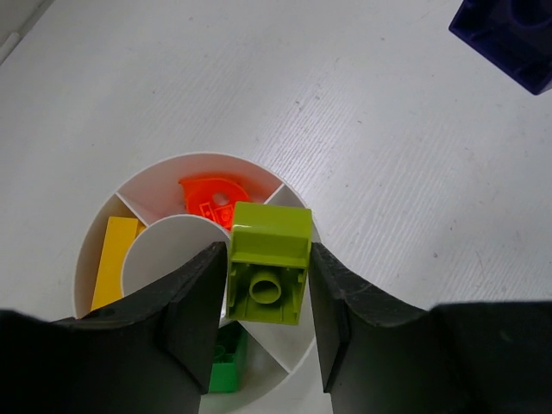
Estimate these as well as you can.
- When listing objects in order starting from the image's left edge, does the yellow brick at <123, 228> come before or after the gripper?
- Before.
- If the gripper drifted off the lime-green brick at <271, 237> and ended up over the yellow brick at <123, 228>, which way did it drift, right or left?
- Left.
